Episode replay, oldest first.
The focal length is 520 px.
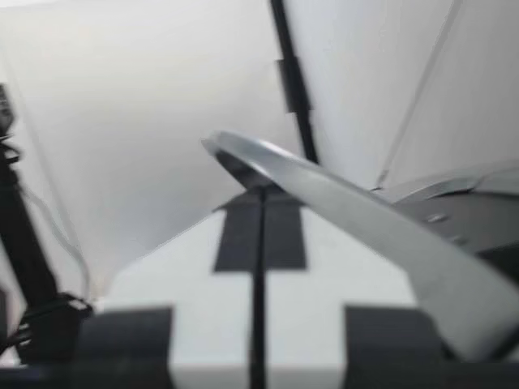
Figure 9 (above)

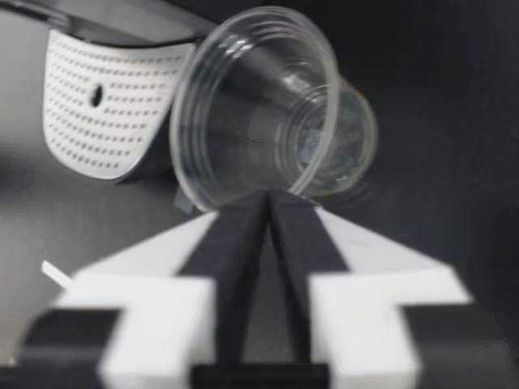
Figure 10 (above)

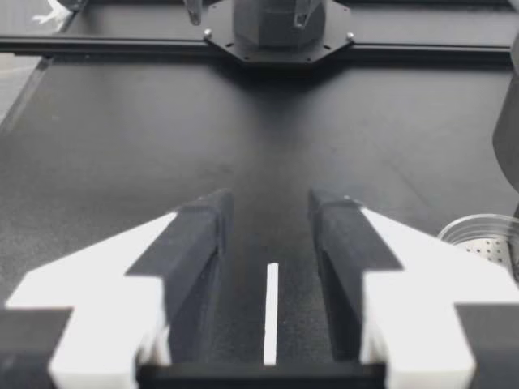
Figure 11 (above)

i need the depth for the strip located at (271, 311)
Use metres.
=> 0.429
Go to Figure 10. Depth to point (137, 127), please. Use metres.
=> 0.339
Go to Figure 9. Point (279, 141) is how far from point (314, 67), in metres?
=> 0.149
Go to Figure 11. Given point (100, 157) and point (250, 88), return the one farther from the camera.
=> point (250, 88)
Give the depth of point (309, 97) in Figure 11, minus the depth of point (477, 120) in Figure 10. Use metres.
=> 0.410
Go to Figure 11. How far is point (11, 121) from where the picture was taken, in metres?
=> 0.606
